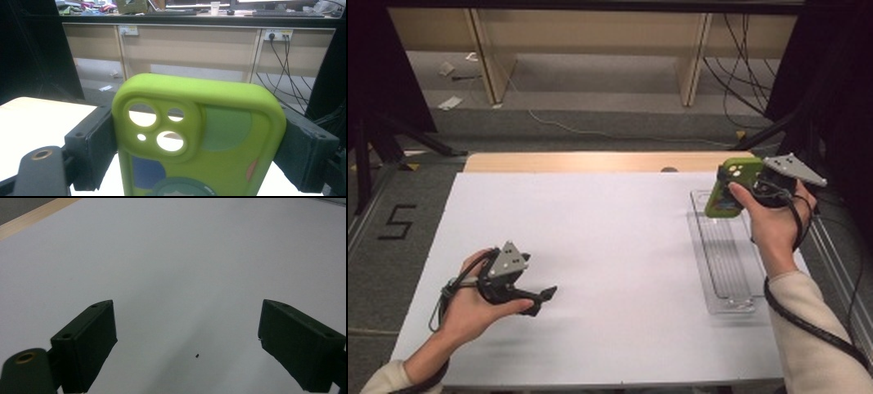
Please report the distance between the lens and the case @ <200, 139>. I need it in m.
Answer: 0.081 m.
The point at <245, 138> closer than 0.2 m to the lens? Return a boolean.
Answer: True
Roughly how far is the point at <113, 18> from the case @ <200, 139> in the actual scene (m)?
Answer: 1.169 m.
Is the point at <62, 78> at less than 1 m from the camera? Return a boolean.
Answer: False
Of the two, the point at <113, 18> and the point at <233, 50>, which is closest to the camera?
Answer: The point at <113, 18>.
So how far away from us is the point at <50, 129> in this picture (m)?
Answer: 0.405 m.
